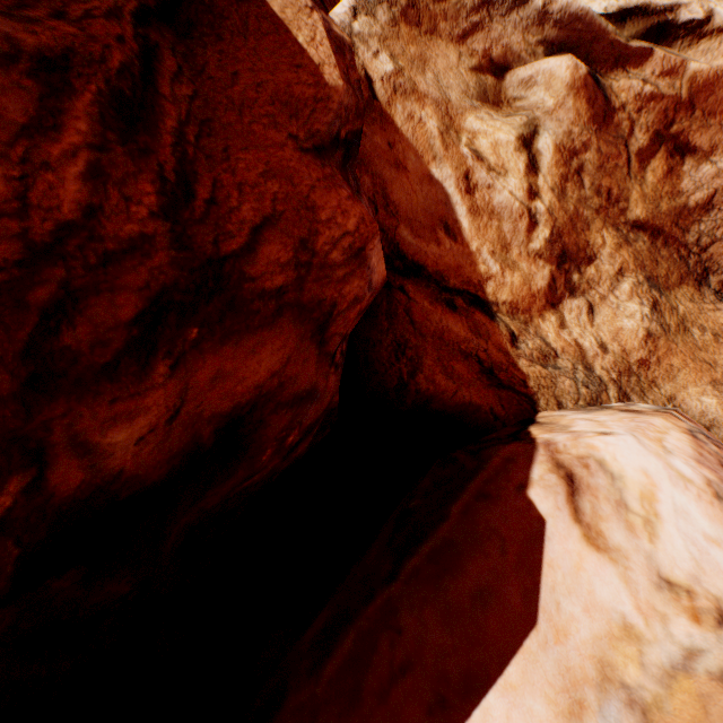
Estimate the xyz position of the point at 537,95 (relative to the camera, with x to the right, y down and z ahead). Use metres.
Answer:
(3.56, -5.39, 7.33)

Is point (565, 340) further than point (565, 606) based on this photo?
Yes

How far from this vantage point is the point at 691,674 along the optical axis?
327 centimetres

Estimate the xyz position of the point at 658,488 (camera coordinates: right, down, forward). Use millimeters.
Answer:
(3887, 1666, 4738)

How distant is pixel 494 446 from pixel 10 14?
21.1ft

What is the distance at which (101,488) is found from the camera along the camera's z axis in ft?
8.79

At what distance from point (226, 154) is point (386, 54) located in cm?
548

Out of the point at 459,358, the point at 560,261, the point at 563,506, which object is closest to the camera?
the point at 563,506

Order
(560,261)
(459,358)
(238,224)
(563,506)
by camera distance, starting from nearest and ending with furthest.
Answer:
(238,224)
(563,506)
(459,358)
(560,261)

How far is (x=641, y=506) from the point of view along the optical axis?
4.55 m

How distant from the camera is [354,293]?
4.07 m

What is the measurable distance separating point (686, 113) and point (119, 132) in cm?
1061

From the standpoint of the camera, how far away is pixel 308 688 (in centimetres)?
339

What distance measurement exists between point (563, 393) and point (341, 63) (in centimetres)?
696

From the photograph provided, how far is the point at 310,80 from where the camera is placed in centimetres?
379

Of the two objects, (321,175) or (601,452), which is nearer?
(321,175)

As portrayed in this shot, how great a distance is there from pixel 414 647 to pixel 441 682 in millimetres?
344

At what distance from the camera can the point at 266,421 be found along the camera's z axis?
3744 millimetres

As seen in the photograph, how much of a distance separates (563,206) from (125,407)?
839cm

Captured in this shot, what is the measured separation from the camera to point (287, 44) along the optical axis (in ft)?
12.4

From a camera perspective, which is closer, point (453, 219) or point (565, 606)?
point (565, 606)

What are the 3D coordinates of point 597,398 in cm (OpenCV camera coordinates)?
(506, 79, 777)

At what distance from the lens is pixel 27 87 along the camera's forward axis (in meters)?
2.09
